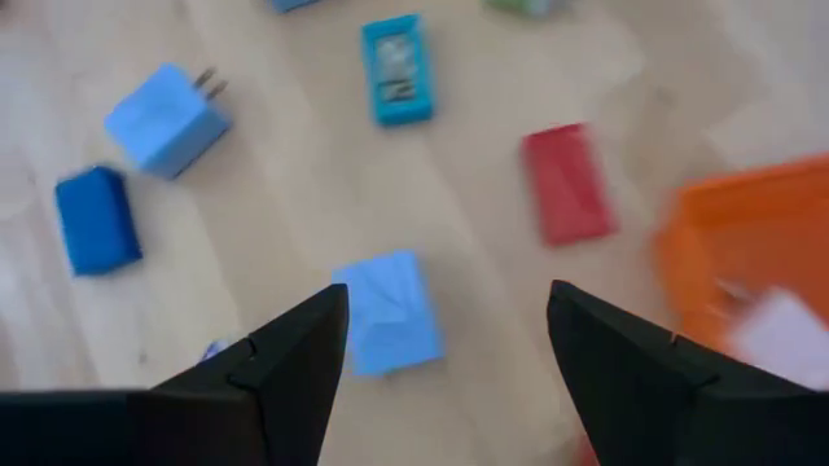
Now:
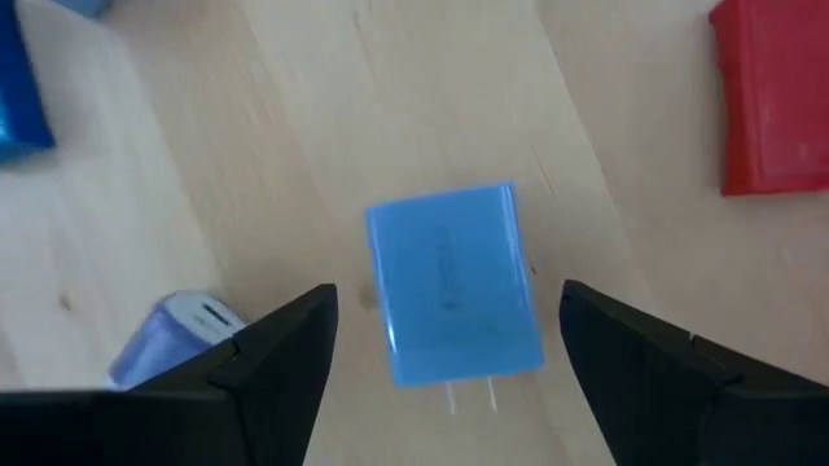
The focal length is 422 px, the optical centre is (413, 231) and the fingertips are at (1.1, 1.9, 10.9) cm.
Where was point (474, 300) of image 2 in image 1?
[401, 317]
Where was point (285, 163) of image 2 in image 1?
[284, 252]
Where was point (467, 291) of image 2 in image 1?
[397, 311]
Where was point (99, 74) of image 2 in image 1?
[173, 213]
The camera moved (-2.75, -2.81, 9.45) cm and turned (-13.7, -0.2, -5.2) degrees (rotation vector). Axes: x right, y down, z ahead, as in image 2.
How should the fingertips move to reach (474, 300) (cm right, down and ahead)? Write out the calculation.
Match in image 1: (401, 317)
Lens distortion: small
With the camera's turn undone = (401, 317) rotated by (13.7, 0.2, 5.2) degrees = (400, 214)
Parallax in y = 214 − 300 = -86 px
Pixels from centre = 214 − 231 = -17 px
Depth = (focal length × move down − pixels from centre × move ahead) / parallax = (422 × (-2.81) − (-17) × 9.45) / (-86) = (-1185.82 − (-160.65)) / (-86) = -1025.17 / (-86) = 11.9 cm
Right of the camera = (x − centre x) × depth / focal length = (474 − 413) × 11.9 / 422 = 1.7 cm
Down from the camera = (y − centre y) × depth / focal length = (300 − 231) × 11.9 / 422 = 1.9 cm
Offset = (right, down, depth) − fingertips = (1.7, 1.9, 11.9) − (1.1, 1.9, 10.9) = (0.6, 0.0, 1.0) cm
Between the fingers? maybe
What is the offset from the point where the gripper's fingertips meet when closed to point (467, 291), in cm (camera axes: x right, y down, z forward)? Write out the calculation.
Match in image 1: (397, 311)
Lens distortion: small
With the camera's turn undone = (397, 311) rotated by (13.7, 0.2, 5.2) degrees = (396, 208)
Parallax in y = 208 − 291 = -83 px
Pixels from centre = 208 − 231 = -23 px
Depth = (focal length × move down − pixels from centre × move ahead) / parallax = (422 × (-2.81) − (-23) × 9.45) / (-83) = (-1185.82 − (-217.35)) / (-83) = -968.47 / (-83) = 11.7 cm
Right of the camera = (x − centre x) × depth / focal length = (467 − 413) × 11.7 / 422 = 1.5 cm
Down from the camera = (y − centre y) × depth / focal length = (291 − 231) × 11.7 / 422 = 1.7 cm
Offset = (right, down, depth) − fingertips = (1.5, 1.7, 11.7) − (1.1, 1.9, 10.9) = (0.4, -0.2, 0.8) cm
Between the fingers? maybe
